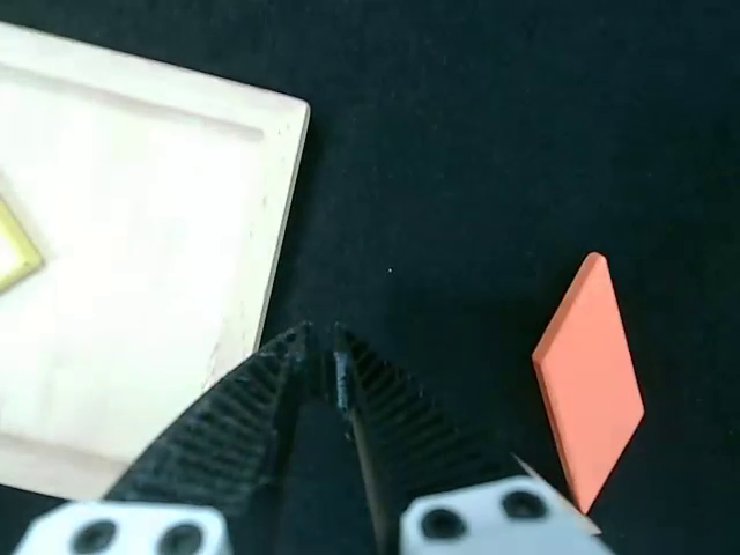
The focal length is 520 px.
Pixel 511,158 closer than 9.3 centimetres to the lens?

no

If I drew a straight line from the orange parallelogram at 590,383 to pixel 289,75, how long would it be? Tell me briefly.

11.9 centimetres

Compute the norm of the vector from pixel 73,487 to pixel 163,42. Answer in a sentence.

I get 12.9 centimetres.

I'd like to know the distance between pixel 708,534 and pixel 511,158. Tell me briefly.

12.7 centimetres

what depth is the orange parallelogram at 590,383 at
Tell me briefly.

14.4 centimetres or so.

What distance separates pixel 708,534 from the camera? Answer in a sentence.

It's about 15.7 centimetres away.

